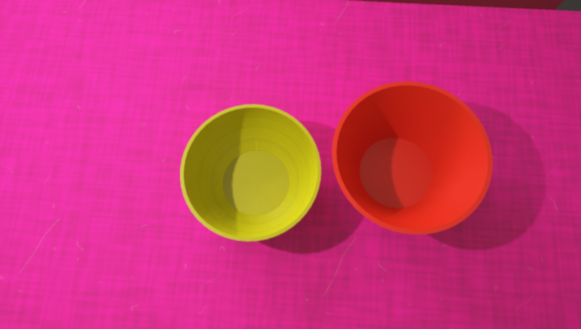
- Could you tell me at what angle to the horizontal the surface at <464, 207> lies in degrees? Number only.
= 65
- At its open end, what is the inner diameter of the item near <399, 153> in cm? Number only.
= 13.3
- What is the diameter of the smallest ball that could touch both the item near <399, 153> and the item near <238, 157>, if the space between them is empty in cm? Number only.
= 1.3
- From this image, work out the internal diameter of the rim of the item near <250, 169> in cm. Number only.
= 12.1
